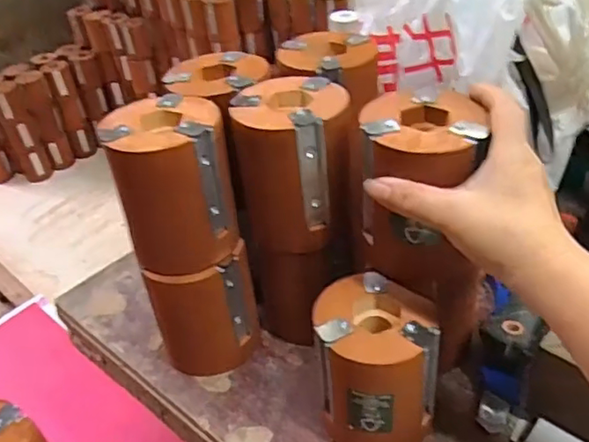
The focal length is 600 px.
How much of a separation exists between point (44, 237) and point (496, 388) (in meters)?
1.445

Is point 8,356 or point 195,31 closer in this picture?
point 8,356

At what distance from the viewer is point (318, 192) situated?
16.08 inches

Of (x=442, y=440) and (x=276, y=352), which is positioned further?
(x=276, y=352)

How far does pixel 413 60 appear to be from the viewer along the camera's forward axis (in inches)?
17.82

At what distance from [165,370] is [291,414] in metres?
0.114

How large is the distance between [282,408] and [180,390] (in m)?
0.084

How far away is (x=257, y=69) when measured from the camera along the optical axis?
17.82 inches

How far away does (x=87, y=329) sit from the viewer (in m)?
0.530

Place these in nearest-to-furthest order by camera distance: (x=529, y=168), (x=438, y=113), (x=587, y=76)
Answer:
(x=529, y=168), (x=438, y=113), (x=587, y=76)

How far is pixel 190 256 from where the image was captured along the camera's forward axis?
16.40 inches

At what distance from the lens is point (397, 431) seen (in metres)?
0.380

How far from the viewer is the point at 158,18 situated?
1765mm

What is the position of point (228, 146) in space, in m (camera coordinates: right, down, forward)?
(-0.045, -0.051, 0.412)

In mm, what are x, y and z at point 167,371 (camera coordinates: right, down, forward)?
(-102, 121, 486)

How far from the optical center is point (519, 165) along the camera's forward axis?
1.080ft

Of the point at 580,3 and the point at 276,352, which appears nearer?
the point at 580,3

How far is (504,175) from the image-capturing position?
32.8 centimetres

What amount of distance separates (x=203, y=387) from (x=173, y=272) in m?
0.106

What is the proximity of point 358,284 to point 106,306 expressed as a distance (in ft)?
0.889

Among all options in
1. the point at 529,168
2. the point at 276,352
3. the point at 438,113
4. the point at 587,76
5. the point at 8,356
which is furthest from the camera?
the point at 8,356

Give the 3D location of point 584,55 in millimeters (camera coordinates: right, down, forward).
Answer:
(203, -116, 418)

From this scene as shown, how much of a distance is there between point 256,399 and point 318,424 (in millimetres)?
52
